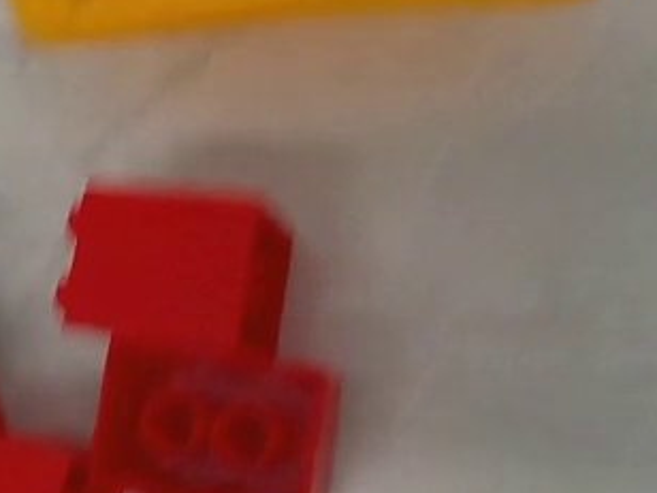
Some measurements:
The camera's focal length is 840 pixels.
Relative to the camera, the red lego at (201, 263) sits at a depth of 0.167 m.
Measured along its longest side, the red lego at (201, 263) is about 0.046 m.
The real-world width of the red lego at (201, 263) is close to 0.030 m.
